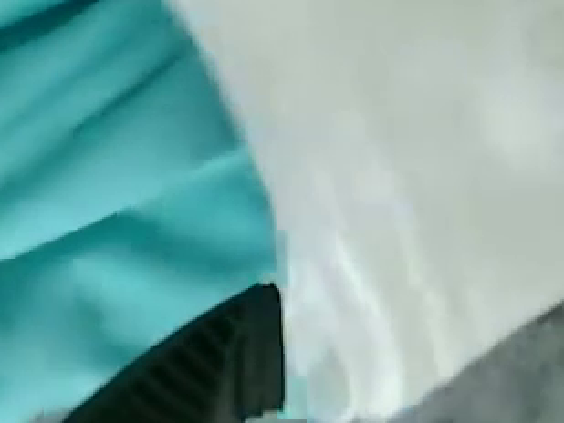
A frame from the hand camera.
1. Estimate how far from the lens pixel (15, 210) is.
Close to 137 millimetres.
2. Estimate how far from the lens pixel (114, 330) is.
Close to 158 millimetres.
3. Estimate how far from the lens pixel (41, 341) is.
Close to 157 millimetres.
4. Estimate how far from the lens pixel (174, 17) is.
Close to 130 millimetres.
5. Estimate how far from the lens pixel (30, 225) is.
Close to 139 millimetres.
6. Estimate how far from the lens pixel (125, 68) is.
Close to 133 millimetres.
